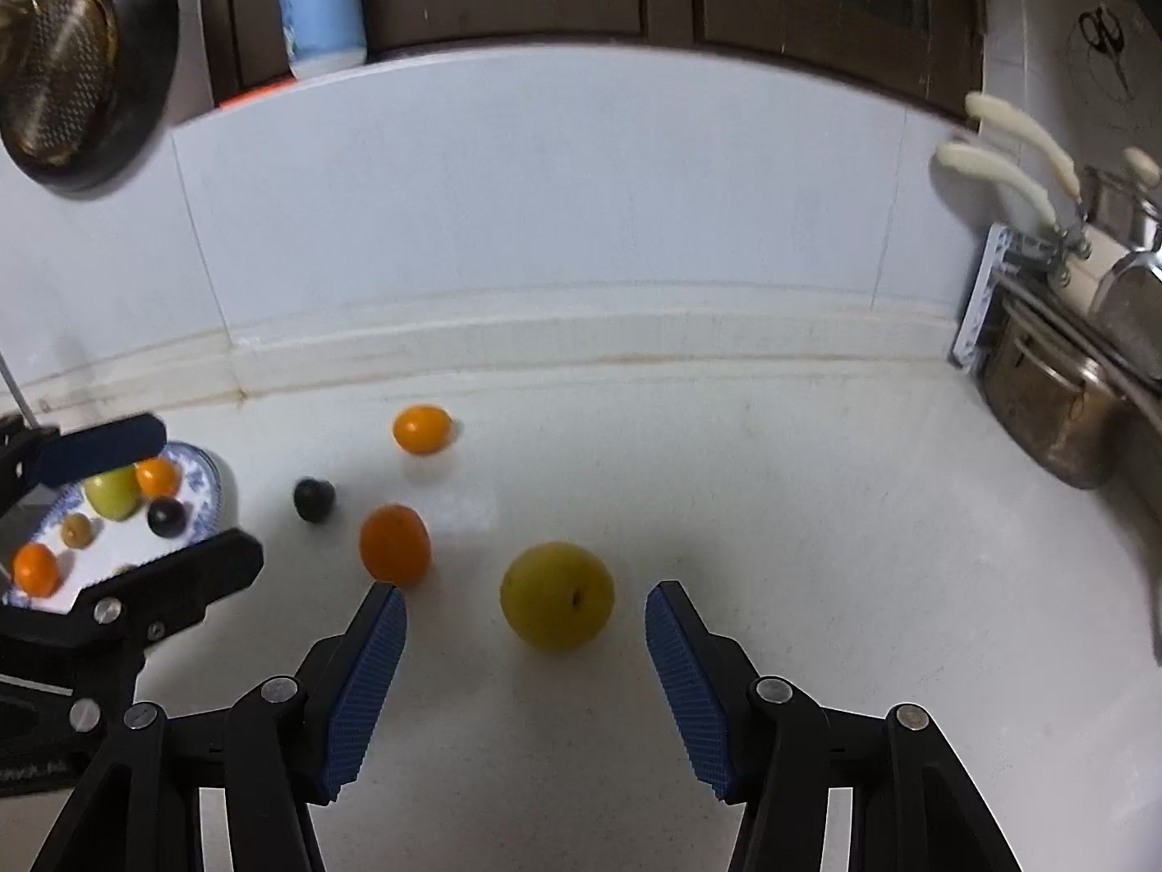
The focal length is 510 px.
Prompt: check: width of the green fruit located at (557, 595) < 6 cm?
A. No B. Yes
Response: B

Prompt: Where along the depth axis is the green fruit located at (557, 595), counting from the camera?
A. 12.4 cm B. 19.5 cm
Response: B

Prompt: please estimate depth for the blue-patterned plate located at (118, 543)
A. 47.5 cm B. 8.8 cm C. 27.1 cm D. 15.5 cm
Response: C

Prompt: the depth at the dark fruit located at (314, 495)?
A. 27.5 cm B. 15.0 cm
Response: A

